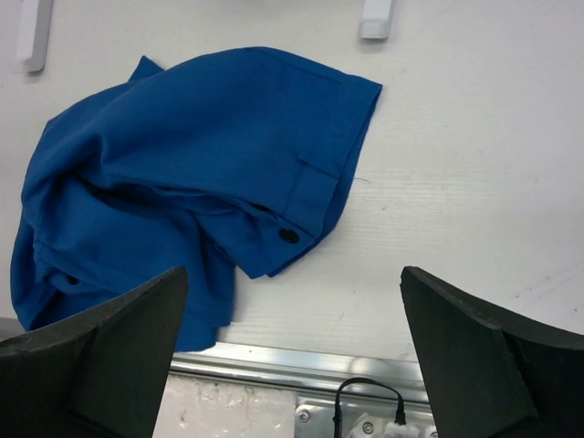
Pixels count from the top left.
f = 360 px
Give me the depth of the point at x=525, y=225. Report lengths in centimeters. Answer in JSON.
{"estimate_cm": 32.9}
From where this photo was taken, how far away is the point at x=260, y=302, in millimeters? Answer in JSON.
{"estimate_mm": 379}
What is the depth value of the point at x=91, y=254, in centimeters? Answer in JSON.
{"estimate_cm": 31.5}
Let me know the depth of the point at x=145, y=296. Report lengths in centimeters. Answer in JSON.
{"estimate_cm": 11.0}
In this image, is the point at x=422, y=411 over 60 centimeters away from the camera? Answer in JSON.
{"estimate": false}
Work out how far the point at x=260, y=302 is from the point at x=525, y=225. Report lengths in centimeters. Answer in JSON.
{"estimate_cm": 26.7}
